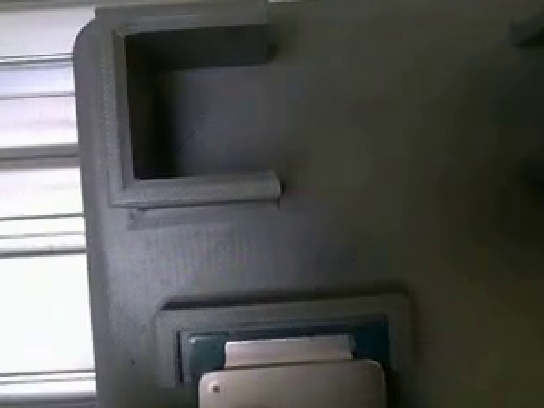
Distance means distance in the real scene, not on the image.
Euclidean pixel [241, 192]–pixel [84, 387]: 8 centimetres
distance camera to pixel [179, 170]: 17 centimetres
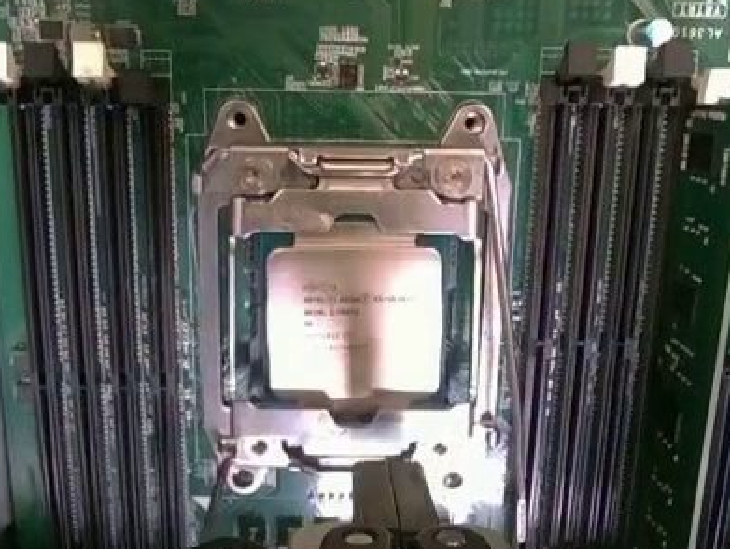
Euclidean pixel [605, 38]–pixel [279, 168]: 8 centimetres
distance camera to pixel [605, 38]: 17 centimetres
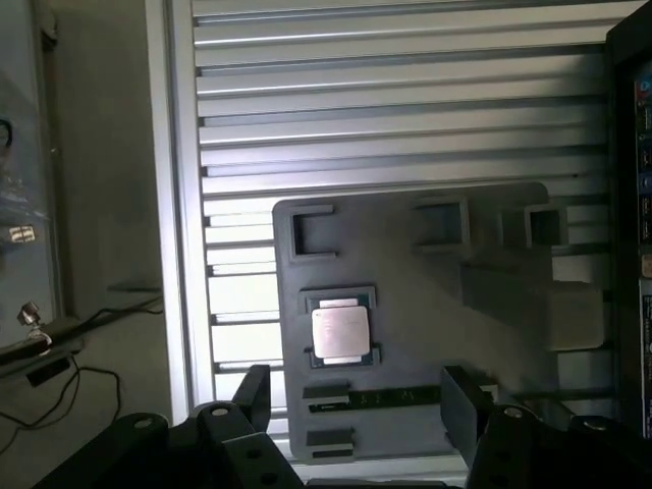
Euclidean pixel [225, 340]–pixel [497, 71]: 30 centimetres
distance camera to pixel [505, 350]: 32 centimetres
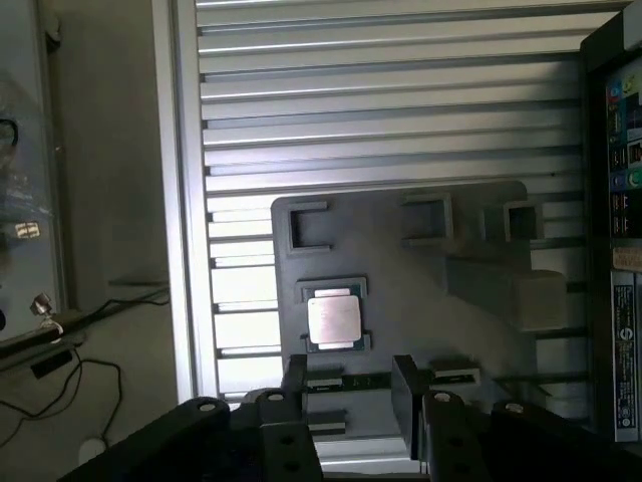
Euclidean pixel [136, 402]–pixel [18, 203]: 65 centimetres
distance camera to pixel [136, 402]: 118 centimetres
